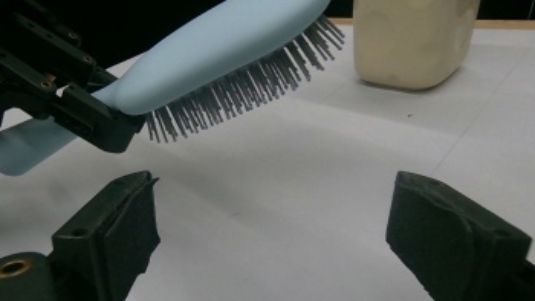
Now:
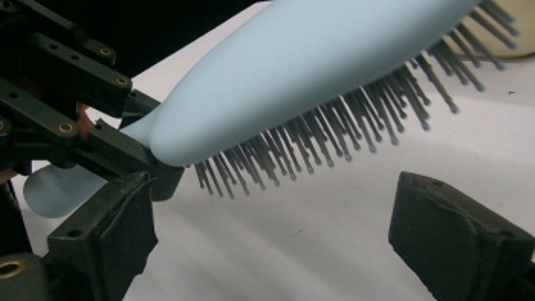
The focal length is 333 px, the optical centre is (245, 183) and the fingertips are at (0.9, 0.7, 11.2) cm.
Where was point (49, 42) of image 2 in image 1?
[27, 21]
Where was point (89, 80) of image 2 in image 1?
[60, 55]
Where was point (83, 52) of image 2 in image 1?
[55, 33]
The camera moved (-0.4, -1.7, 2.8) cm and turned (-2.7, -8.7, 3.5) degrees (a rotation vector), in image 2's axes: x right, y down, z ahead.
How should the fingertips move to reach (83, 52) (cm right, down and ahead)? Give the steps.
In image 1: (55, 33)
Lens distortion: small, but the point shifts too little to triangulate reliably
Estimated depth: about 15.9 cm
Right of the camera = (x - centre x) * depth / focal length = (83 - 245) * 15.9 / 333 = -7.7 cm
Down from the camera = (y - centre y) * depth / focal length = (52 - 183) * 15.9 / 333 = -6.3 cm
From the fingertips = (right, down, depth) - fingertips = (-7.7, -6.3, 15.9) - (0.9, 0.7, 11.2) = (-8.6, -7.0, 4.7) cm
Would the fingertips close on that exact spot? no
